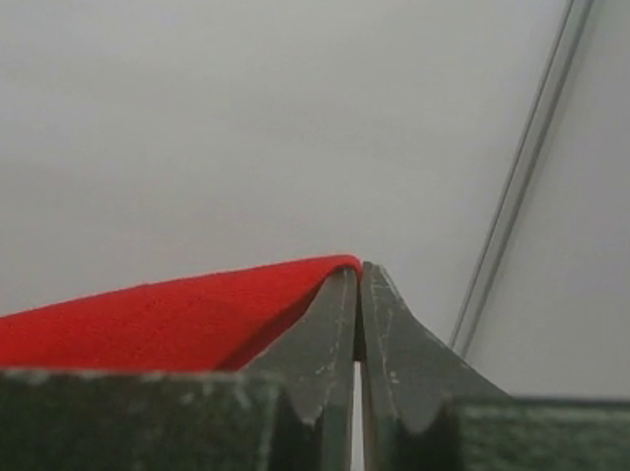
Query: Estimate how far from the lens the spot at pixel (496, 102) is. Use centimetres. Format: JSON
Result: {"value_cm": 83.3}
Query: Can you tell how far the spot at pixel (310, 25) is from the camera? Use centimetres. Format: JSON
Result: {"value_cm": 76.9}
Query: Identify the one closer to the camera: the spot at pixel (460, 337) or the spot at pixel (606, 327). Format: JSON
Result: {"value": "spot at pixel (606, 327)"}
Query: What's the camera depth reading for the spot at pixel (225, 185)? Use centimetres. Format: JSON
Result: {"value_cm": 84.0}
